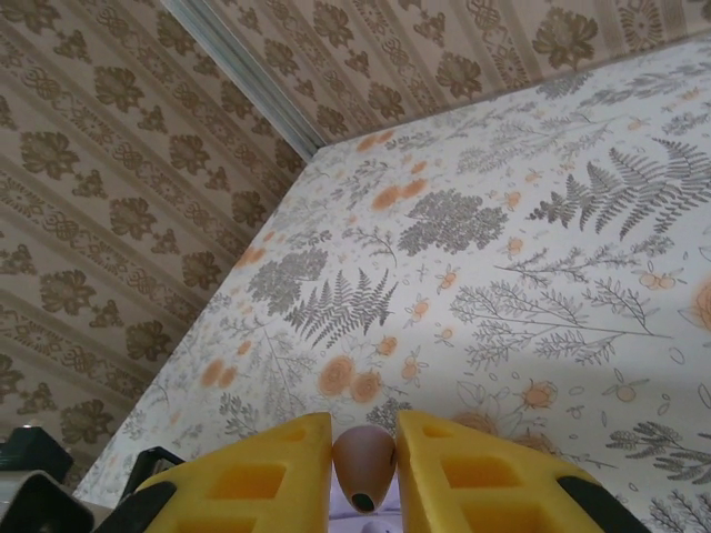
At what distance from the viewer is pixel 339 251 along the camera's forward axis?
0.528 meters

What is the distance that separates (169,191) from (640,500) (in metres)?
0.710

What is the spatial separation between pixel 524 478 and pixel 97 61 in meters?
0.777

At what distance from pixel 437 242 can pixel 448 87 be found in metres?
0.294

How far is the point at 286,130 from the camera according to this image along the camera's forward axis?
0.829 meters

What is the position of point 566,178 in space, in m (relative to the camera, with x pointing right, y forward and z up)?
(0.178, 0.371, 0.076)

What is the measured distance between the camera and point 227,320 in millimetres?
601

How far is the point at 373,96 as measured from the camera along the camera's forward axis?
0.691 metres

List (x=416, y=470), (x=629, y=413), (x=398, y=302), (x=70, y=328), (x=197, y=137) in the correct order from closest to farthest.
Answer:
(x=416, y=470) → (x=629, y=413) → (x=398, y=302) → (x=70, y=328) → (x=197, y=137)

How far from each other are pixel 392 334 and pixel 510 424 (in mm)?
137

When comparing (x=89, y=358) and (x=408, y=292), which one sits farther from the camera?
(x=89, y=358)

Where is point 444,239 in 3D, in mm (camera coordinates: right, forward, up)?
(83, 419, 26)

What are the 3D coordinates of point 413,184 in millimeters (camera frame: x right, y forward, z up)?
(66, 518, 97)

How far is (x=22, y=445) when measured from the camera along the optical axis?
0.132 metres

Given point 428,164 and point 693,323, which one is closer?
point 693,323

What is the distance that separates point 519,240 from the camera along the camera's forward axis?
359 mm

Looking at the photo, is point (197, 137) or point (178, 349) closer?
point (178, 349)

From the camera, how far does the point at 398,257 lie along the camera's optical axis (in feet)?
1.472

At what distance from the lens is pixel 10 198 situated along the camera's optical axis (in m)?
0.575

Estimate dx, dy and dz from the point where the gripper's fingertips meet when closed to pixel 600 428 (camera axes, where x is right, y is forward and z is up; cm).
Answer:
(13.2, 14.3, -5.4)

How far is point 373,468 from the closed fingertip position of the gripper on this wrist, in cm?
1.0

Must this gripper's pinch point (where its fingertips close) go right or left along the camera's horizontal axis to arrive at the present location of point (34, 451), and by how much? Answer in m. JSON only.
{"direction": "left", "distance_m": 0.103}

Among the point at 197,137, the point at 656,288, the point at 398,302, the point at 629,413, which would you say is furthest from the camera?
the point at 197,137

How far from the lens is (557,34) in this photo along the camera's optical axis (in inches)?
18.59

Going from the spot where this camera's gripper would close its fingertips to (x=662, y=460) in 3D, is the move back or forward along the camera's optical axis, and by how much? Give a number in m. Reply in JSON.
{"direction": "forward", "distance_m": 0.118}

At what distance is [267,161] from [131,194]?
249 mm
